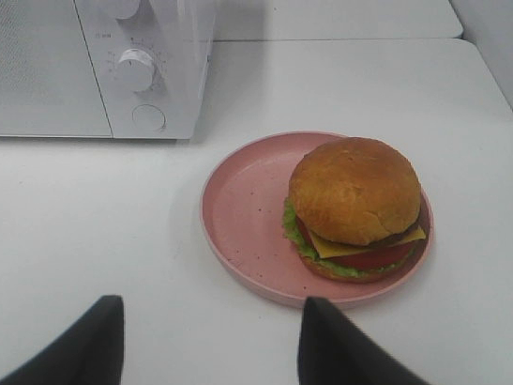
Question: Within 5 cm, is the end effector aimed at the pink speckled plate at (245, 201)?
Answer: No

Question: The burger at (354, 201) — left of the gripper or not?
Answer: No

Question: Tell me the distance from the viewpoint to the burger at (354, 201).
Answer: 33.8 cm

Question: How deep is the pink speckled plate at (245, 201) relative to the fingertips, in the gripper's pointing direction?
Answer: 33.3 cm

